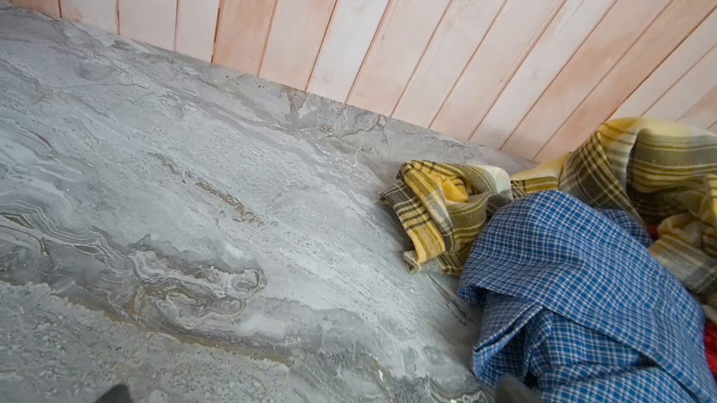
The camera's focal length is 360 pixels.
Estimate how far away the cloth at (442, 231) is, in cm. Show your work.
Real size ~ 11.1 cm
Edge pixels: (439, 270), (448, 163)
Size in the image = sqrt((448 - 439)**2 + (270 - 163)**2) = 107 px
Distance = focal length * real size / size in the image = 360 * 11.1 / 107 = 37.3 cm
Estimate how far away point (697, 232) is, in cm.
33.3
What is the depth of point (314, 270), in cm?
31.8
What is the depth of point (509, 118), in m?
0.586
